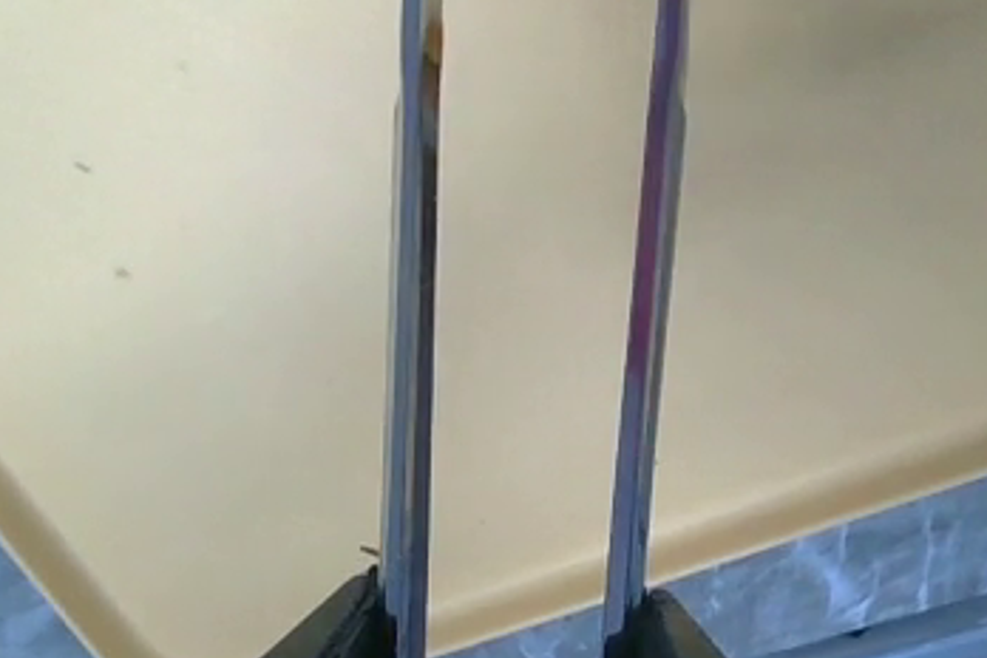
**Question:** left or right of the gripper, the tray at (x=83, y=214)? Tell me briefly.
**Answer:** The tray at (x=83, y=214)? left.

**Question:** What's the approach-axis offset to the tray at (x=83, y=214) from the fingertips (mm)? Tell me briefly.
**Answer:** About 146 millimeters along the axis.

